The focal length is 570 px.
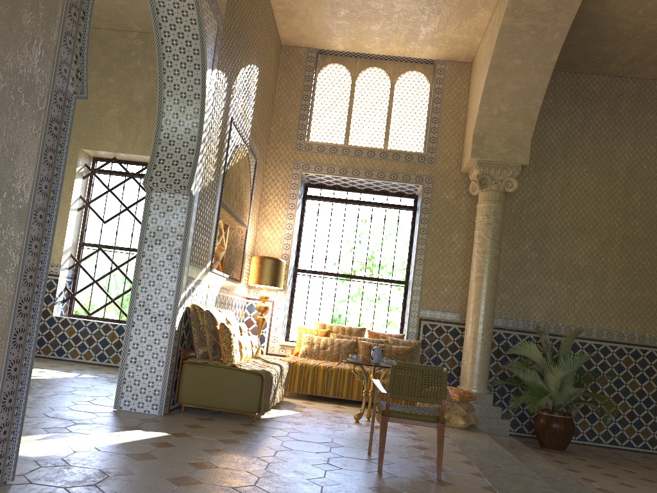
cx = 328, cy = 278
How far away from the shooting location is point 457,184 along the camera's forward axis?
12970mm

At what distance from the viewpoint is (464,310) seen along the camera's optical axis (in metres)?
12.7

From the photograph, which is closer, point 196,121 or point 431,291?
point 196,121

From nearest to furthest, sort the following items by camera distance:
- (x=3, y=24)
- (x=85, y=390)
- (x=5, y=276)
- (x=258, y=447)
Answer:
(x=3, y=24) < (x=5, y=276) < (x=258, y=447) < (x=85, y=390)

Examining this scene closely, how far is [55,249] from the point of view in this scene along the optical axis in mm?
13288

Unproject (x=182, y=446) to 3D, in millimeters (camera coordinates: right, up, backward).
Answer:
(-1599, -1842, -6223)

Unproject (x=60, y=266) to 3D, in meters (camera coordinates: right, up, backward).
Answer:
(-6.24, 0.28, -13.24)

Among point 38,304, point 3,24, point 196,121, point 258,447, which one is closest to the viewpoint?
point 3,24

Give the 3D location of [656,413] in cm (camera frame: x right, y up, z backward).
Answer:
(709, -293, -1230)

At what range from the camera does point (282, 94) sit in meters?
13.4

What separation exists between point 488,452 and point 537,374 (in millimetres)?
4035

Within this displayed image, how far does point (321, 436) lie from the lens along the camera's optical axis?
773 cm

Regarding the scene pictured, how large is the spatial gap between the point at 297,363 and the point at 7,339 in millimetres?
7626

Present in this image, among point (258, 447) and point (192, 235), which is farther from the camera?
point (192, 235)

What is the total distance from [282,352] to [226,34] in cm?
675

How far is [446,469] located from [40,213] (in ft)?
16.7

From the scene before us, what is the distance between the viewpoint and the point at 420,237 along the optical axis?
12894 millimetres

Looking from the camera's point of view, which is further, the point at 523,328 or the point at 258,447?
the point at 523,328

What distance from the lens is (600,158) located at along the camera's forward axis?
507 inches

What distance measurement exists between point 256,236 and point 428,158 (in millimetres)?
4338

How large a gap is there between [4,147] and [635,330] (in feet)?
41.3

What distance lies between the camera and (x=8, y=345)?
13.7 ft

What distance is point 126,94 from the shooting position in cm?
1356
